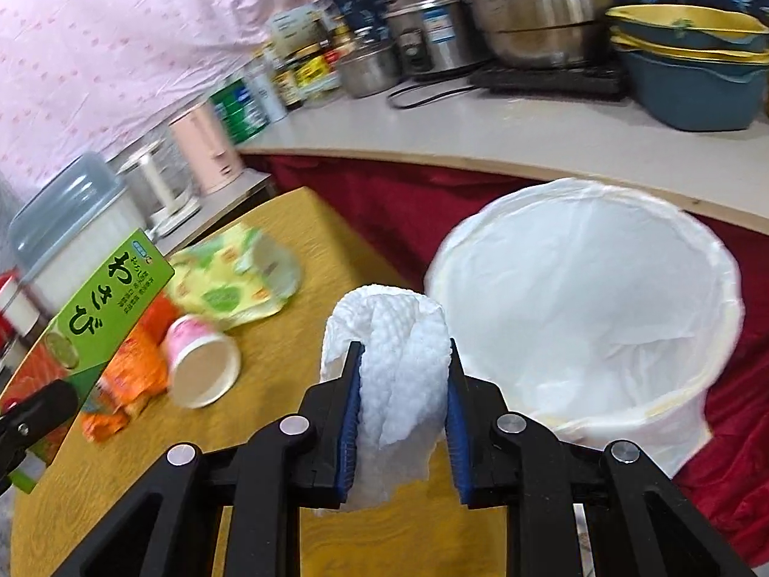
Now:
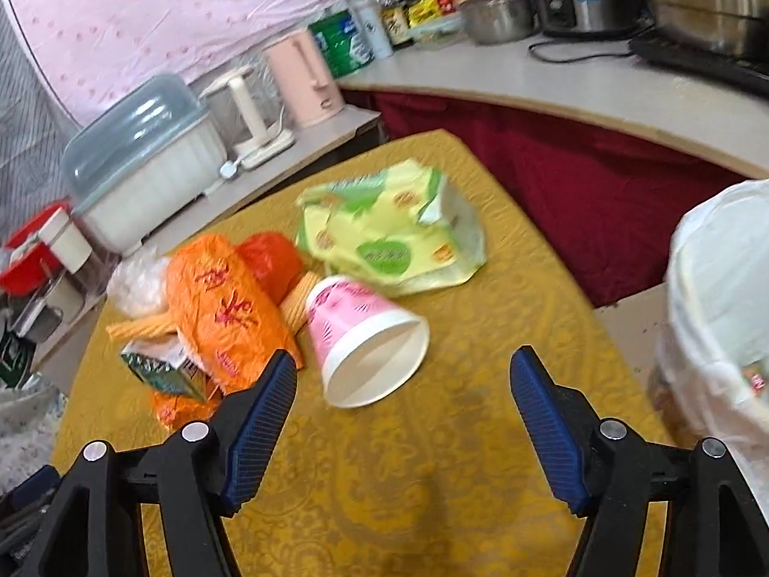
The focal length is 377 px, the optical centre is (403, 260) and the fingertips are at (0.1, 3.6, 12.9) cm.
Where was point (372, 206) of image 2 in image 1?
[212, 262]
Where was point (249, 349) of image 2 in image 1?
[134, 372]
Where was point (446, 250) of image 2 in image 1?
[264, 290]
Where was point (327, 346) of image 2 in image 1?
[171, 366]
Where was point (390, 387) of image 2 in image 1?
[219, 392]
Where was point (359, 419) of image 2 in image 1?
[202, 416]
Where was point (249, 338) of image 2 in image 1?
[133, 364]
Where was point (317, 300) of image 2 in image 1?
[172, 334]
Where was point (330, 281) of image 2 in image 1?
[181, 319]
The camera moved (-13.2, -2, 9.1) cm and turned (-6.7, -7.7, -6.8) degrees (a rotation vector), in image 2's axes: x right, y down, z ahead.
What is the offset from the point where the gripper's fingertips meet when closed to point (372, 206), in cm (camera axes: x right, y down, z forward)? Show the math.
In image 1: (212, 262)
Lens distortion: too large to triangulate
Depth ≈ 31.8 cm
Right of the camera = (x - centre x) × depth / focal length = (372 - 403) × 31.8 / 377 = -2.6 cm
Down from the camera = (y - centre y) × depth / focal length = (206 - 260) × 31.8 / 377 = -4.6 cm
Offset = (right, down, depth) - fingertips = (-2.6, -4.6, 31.8) - (0.1, 3.6, 12.9) = (-2.7, -8.2, 18.9) cm
Would the fingertips close on that exact spot? no
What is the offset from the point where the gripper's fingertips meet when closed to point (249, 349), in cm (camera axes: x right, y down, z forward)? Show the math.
In image 1: (134, 372)
Lens distortion: too large to triangulate
Depth ≈ 26.4 cm
Right of the camera ≈ -11.7 cm
Down from the camera ≈ 6.7 cm
Offset = (right, down, depth) - fingertips = (-11.7, 6.7, 26.4) - (0.1, 3.6, 12.9) = (-11.8, 3.1, 13.5) cm
Would the fingertips close on that exact spot? no
